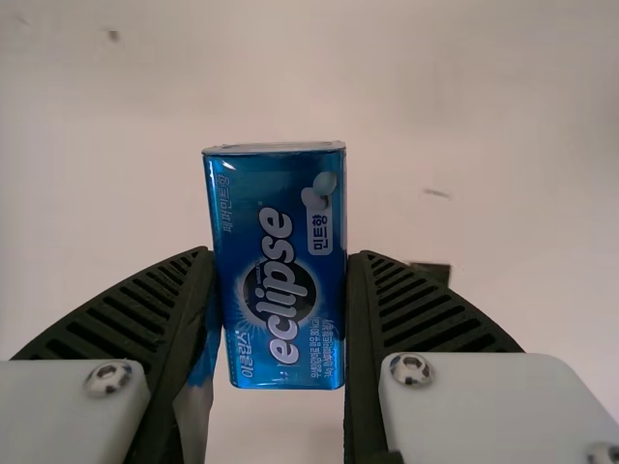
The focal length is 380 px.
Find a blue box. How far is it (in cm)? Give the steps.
Location: (276, 193)
Opposite edges: (217, 268), (346, 265)
Size in pixels = sqrt((346 - 217)^2 + (268 - 265)^2) = 129 px
Actual size: about 3.7 cm
Depth = focal length * actual size / size in pixels = 380 * 3.7 / 129 = 10.9 cm
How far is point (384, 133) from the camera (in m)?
0.28
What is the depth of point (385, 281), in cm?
10.6
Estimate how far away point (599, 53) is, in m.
0.29
